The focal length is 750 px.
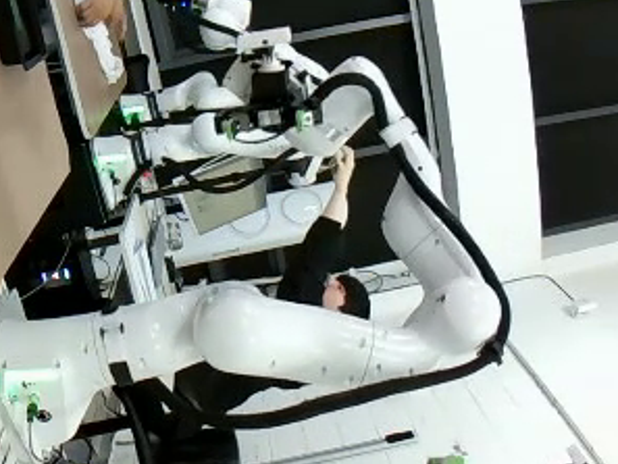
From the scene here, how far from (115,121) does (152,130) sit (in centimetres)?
48.9

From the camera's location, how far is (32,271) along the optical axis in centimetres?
245.1

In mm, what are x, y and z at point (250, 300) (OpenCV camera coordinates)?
(-77, 91, 999)

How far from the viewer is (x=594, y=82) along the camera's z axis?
5.341m

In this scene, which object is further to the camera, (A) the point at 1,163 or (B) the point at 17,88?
(B) the point at 17,88

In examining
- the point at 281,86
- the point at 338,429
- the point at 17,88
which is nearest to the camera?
the point at 17,88

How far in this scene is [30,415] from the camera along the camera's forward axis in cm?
97.5

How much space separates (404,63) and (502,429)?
2547 mm

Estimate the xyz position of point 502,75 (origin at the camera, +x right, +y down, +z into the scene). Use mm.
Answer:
(1337, -1066, 4997)

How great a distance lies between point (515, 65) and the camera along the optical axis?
196.37 inches

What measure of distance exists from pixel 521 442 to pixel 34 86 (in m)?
3.572

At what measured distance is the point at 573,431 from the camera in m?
3.800

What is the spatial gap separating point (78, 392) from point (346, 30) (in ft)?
14.200

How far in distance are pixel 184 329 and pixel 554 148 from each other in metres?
4.963

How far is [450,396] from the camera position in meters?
4.410

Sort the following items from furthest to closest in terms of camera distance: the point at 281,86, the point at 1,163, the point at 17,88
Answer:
the point at 281,86 > the point at 17,88 > the point at 1,163

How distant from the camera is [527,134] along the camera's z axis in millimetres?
5171

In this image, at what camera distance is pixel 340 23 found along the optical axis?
4986mm

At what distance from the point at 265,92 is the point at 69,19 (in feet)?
3.686

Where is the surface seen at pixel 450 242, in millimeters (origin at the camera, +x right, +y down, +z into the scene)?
(208, 14, 1095)

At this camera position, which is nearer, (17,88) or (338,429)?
(17,88)

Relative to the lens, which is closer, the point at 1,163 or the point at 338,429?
the point at 1,163

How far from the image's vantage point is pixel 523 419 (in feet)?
13.334
